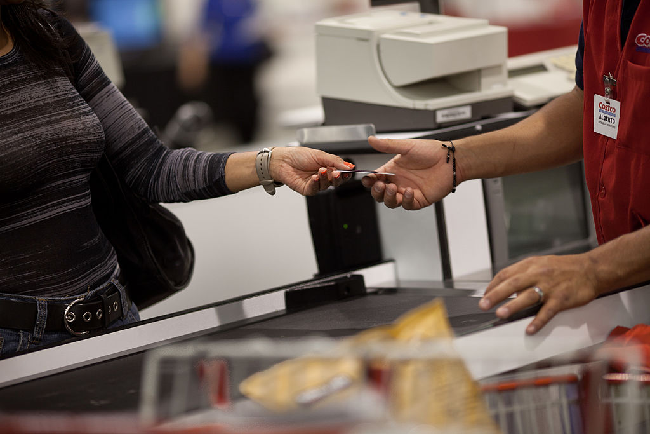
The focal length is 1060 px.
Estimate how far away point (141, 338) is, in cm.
145.7
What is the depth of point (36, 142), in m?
1.468
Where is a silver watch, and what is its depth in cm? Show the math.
Location: (266, 170)
Endpoints: (262, 150), (271, 195)
Size in pixels = √((271 - 262)² + (195 - 150)²) = 46 px
Actual size ≈ 7.0 cm
Distance = focal length × actual size / size in pixels = 1060 × 7.0 / 46 = 161.3 cm
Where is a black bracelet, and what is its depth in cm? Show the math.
Location: (452, 152)
Endpoints: (450, 140), (455, 192)
Size in pixels = √((455 - 450)² + (192 - 140)²) = 52 px
Actual size ≈ 8.0 cm
Distance = focal length × actual size / size in pixels = 1060 × 8.0 / 52 = 163.1 cm
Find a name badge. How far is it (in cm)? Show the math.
Location: (606, 115)
Endpoints: (603, 96), (609, 136)
Size in pixels = √((609 - 603)² + (136 - 96)²) = 40 px
Actual size ≈ 5.5 cm
Distance = focal length × actual size / size in pixels = 1060 × 5.5 / 40 = 145.8 cm
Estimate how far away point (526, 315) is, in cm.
126.3
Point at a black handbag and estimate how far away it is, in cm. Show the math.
Location: (141, 239)
Endpoints: (98, 164), (174, 292)
Size in pixels = √((174 - 98)² + (292 - 164)²) = 149 px
Actual size ≈ 23.6 cm
Distance = focal length × actual size / size in pixels = 1060 × 23.6 / 149 = 167.9 cm
